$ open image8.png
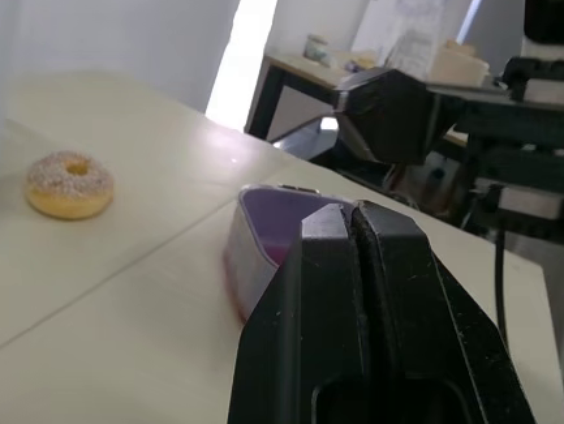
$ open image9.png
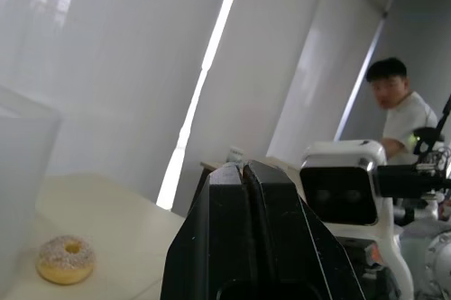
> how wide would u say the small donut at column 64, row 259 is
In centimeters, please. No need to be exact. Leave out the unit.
8
